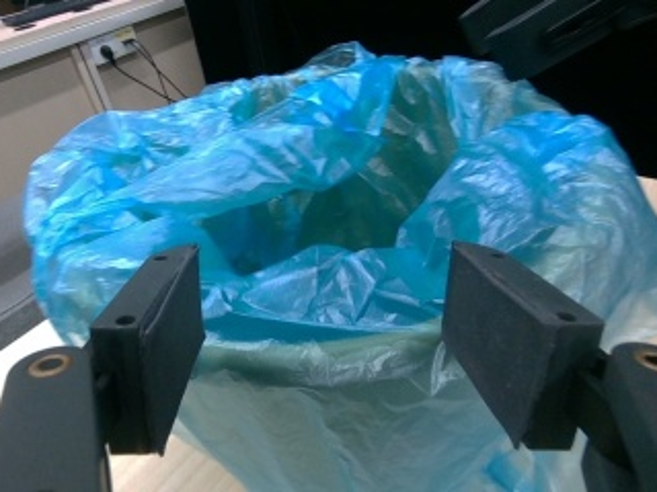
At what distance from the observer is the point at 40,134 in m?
1.362

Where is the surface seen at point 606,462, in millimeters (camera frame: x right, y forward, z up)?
(39, 65, -30)

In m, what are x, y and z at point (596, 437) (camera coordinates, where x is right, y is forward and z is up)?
(0.038, 0.067, -0.028)

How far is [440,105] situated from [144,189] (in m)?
0.162

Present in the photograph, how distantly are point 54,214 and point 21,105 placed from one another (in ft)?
4.810

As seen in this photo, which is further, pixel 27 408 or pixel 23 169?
pixel 23 169

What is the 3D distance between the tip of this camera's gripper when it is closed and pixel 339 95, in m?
0.153

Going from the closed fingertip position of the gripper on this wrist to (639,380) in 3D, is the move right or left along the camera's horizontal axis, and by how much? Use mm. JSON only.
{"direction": "right", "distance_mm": 42}

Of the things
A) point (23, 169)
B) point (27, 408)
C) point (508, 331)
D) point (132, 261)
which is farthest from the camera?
point (23, 169)

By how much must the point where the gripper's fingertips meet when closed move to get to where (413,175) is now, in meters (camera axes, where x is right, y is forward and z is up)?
(0.049, 0.151, 0.049)

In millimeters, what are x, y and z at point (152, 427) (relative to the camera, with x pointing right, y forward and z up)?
(-28, 69, -29)

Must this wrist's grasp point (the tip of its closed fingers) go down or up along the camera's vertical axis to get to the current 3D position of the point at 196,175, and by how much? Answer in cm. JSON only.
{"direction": "up", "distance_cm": 3.7}

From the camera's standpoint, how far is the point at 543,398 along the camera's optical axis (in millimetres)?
73

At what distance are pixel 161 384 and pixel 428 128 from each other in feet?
0.720

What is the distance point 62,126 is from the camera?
4.617ft

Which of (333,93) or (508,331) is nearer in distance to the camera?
(508,331)

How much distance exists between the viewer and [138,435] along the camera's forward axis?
6.9 centimetres

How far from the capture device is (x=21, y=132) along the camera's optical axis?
51.89 inches

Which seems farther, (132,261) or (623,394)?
(132,261)

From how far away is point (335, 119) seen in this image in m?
0.230

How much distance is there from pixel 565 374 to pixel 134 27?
1.735 m

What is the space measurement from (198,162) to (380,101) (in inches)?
4.43

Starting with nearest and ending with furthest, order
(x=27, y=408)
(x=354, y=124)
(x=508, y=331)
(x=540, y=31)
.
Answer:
1. (x=27, y=408)
2. (x=508, y=331)
3. (x=540, y=31)
4. (x=354, y=124)

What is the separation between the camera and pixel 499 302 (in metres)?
0.081

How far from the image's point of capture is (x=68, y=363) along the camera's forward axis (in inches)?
2.48

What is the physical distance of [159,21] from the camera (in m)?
1.521

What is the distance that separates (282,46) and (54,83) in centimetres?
74.4
